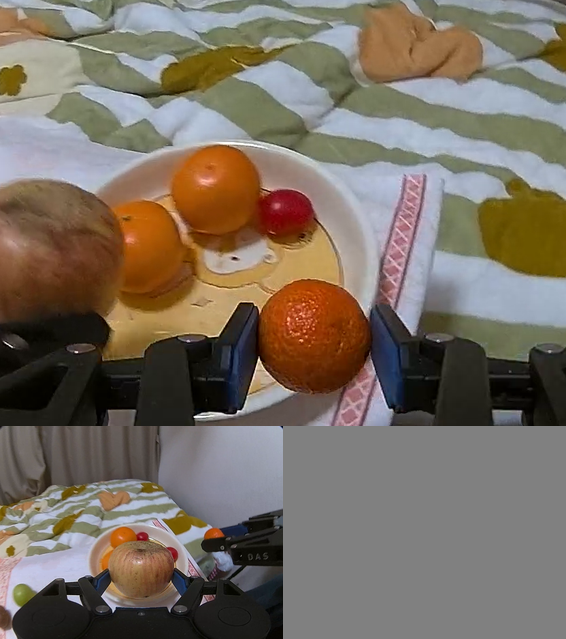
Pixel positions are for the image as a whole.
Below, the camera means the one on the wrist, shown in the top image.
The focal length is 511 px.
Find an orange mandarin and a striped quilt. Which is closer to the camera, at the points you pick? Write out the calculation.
Orange mandarin: at (315, 345), depth ≈ 12.8 cm
Striped quilt: at (305, 48), depth ≈ 77.7 cm
Depths: 12.8 < 77.7
Closer: orange mandarin
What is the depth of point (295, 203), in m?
0.327
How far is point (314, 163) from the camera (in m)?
0.341
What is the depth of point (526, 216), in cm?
48.8
